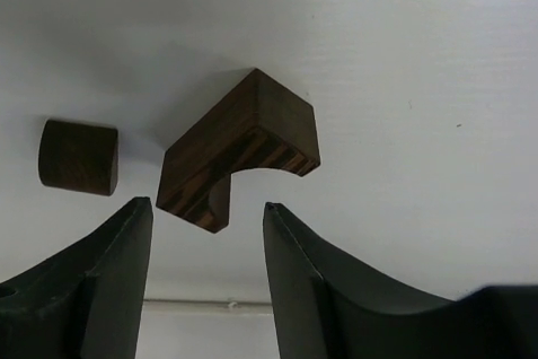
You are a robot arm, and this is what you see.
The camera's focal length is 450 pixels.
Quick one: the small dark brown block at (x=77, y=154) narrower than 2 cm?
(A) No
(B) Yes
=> A
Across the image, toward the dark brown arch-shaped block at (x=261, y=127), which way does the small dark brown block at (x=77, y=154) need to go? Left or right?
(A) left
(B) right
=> B
